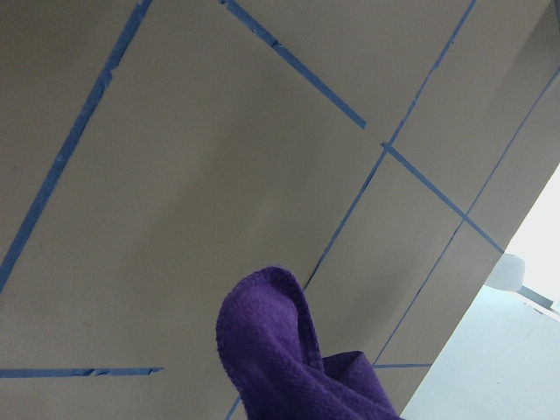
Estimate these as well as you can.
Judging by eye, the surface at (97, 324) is 42 cm from the camera.
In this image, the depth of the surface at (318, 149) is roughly 51 cm.
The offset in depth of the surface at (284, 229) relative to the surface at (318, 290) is -12 cm.
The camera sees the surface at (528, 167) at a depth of 103 cm.
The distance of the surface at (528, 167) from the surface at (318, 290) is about 72 cm.
